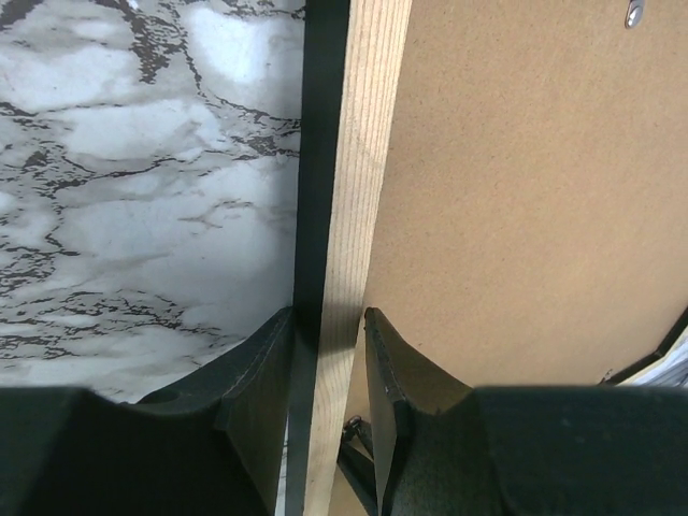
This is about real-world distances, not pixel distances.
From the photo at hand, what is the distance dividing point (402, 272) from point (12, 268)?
116 mm

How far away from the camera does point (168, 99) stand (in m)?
0.10

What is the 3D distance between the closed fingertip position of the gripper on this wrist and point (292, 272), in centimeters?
2.1

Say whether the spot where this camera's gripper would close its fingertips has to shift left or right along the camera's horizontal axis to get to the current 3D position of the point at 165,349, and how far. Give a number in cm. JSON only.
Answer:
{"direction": "left", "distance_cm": 5.1}

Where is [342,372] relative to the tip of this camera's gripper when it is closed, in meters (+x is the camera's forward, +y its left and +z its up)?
(0.005, -0.005, -0.021)

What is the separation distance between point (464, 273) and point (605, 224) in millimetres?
96

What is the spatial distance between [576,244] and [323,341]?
149mm

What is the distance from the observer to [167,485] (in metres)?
0.05

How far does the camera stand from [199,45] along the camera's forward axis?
92 mm

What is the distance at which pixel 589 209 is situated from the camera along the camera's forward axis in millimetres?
202

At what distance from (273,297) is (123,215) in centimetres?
5.5

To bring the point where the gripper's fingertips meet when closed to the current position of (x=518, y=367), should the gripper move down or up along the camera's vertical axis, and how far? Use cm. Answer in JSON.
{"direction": "down", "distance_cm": 4.5}

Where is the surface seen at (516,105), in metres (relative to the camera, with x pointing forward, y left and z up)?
(0.142, -0.057, 0.054)

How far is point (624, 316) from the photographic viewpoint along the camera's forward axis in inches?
11.90

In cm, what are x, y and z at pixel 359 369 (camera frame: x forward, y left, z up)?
(18.1, -0.5, -4.6)

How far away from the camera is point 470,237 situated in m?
0.17

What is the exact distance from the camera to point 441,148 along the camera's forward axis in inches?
5.32

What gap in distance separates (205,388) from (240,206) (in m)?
0.06

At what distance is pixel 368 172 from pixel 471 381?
0.545 ft

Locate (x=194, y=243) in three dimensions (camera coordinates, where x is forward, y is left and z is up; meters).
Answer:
(0.117, 0.043, 0.006)

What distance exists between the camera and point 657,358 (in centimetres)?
38.6

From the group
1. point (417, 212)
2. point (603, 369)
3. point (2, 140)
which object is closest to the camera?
point (2, 140)

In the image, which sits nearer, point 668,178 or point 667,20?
point 667,20

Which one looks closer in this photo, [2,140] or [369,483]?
[2,140]

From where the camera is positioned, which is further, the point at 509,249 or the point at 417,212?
the point at 509,249

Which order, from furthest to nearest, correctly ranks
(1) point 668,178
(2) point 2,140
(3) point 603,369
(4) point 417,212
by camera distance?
(3) point 603,369
(1) point 668,178
(4) point 417,212
(2) point 2,140

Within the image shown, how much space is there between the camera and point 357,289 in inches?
5.36
